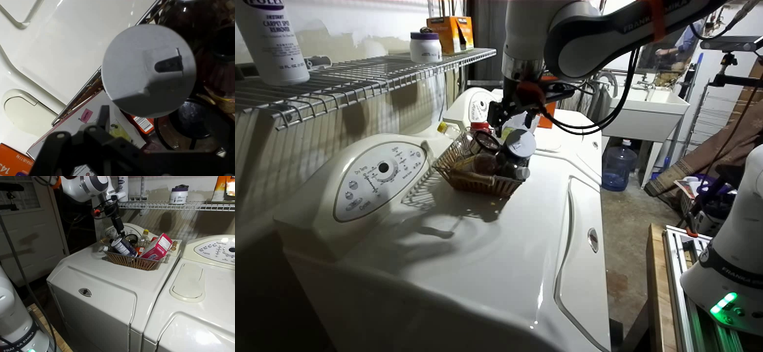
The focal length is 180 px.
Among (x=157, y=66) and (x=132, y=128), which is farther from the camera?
(x=132, y=128)

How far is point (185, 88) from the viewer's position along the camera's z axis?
0.511 feet

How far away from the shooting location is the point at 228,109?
0.246 metres

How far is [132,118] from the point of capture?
1.017 ft

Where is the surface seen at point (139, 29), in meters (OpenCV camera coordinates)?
(0.019, -0.051, 0.157)

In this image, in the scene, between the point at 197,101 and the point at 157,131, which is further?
the point at 157,131

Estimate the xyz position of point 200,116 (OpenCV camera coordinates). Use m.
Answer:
(0.115, 0.039, 0.243)

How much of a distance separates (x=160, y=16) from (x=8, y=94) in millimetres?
413

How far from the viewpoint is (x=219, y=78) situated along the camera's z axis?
187 millimetres

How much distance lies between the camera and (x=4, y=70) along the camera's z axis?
417 mm

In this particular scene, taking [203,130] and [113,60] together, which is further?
[203,130]

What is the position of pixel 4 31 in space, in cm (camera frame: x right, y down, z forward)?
(-23.6, -11.8, 38.6)

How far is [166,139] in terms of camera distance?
0.259 m

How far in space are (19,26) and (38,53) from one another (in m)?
0.061

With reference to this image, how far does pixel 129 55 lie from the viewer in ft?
0.521

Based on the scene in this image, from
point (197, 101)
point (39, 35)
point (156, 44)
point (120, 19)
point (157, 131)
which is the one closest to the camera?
point (156, 44)

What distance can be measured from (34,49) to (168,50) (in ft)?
1.010

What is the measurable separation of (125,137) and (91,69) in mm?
156

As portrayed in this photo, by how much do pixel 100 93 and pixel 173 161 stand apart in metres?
0.197

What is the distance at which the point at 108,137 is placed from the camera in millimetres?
106

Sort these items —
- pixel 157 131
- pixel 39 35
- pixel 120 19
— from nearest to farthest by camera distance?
1. pixel 157 131
2. pixel 120 19
3. pixel 39 35

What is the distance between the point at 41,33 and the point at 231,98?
334 mm

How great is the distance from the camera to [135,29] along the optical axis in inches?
6.18
